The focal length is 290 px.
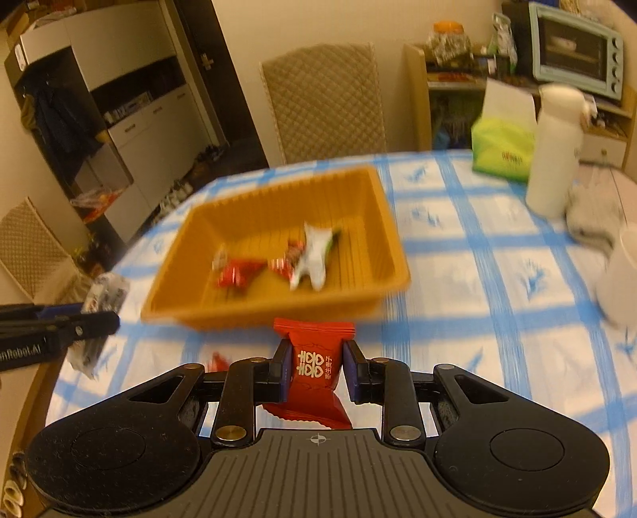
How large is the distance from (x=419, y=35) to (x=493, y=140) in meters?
0.89

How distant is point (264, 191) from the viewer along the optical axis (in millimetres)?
396

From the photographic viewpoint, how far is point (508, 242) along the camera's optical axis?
12.52 inches

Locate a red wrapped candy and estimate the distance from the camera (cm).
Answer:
(314, 358), 13.4 cm

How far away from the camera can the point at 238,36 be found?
960 millimetres

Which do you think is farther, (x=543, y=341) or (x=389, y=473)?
(x=543, y=341)

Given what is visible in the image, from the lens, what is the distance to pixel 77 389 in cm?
31.0

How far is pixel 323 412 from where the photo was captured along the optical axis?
0.13 meters

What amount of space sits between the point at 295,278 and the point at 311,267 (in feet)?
0.07

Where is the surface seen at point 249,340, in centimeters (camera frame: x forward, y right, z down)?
(31.2, -7.5, 7.0)

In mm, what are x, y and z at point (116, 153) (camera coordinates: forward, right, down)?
(1725, -1516, -922)

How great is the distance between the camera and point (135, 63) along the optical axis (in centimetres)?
168.8

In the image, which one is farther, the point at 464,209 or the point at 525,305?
the point at 464,209

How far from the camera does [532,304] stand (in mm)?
255

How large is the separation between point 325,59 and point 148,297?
3.320ft

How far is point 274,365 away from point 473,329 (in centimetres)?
22.9

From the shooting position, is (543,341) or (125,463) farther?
(543,341)

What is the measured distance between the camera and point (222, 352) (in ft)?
1.01
